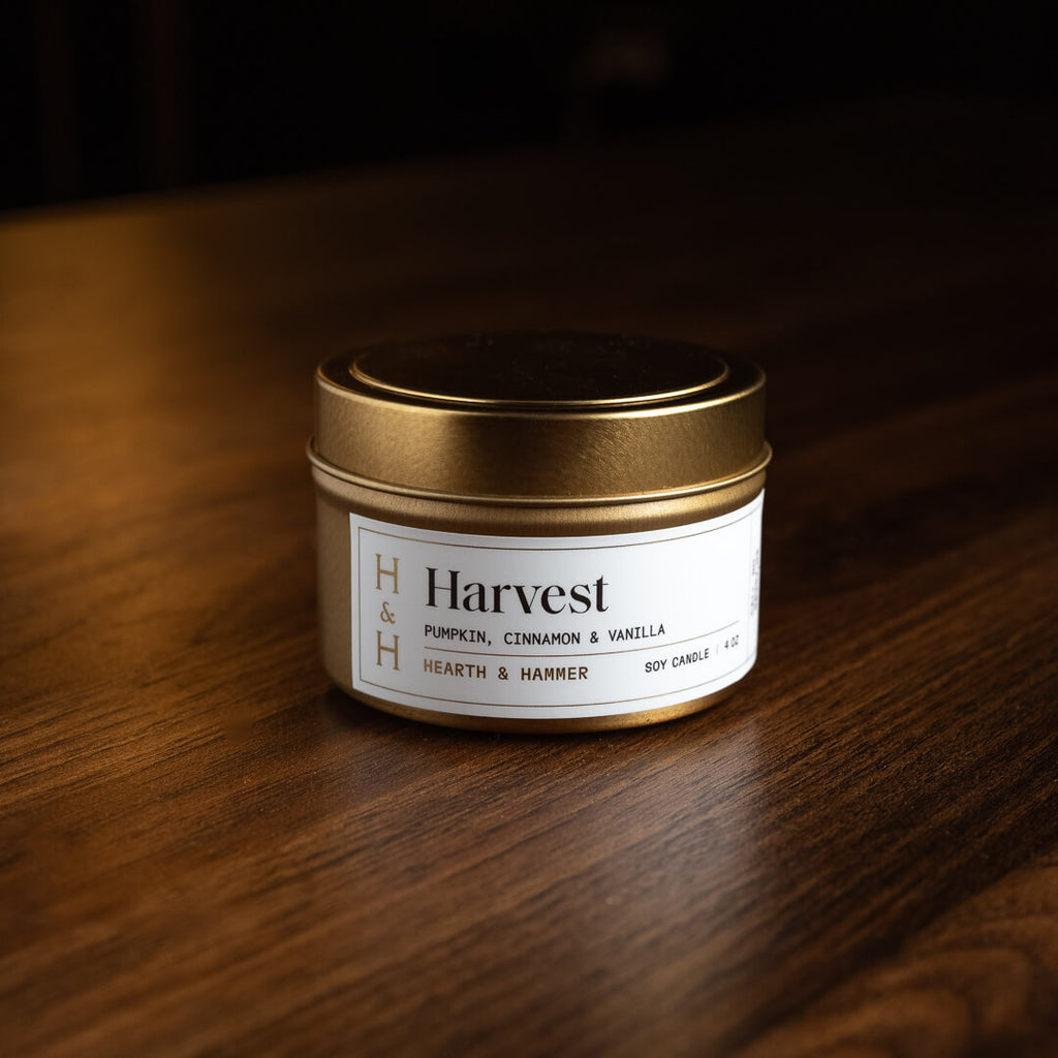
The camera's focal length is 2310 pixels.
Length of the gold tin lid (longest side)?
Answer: 7.4 cm
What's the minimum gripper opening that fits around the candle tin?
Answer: 7.4 cm
